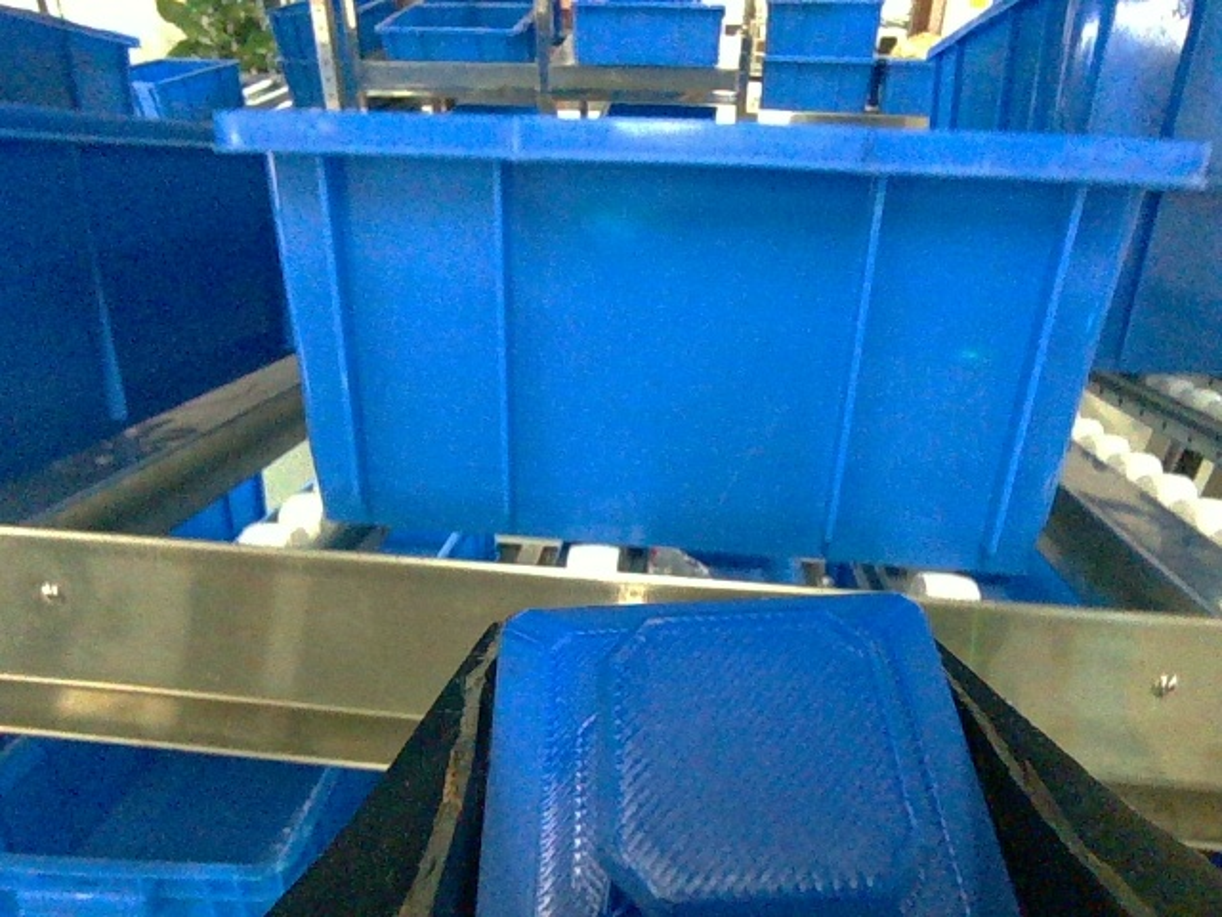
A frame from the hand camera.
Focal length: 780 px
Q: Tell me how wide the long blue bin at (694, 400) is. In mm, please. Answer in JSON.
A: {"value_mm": 166}
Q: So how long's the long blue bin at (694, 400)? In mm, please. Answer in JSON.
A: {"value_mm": 309}
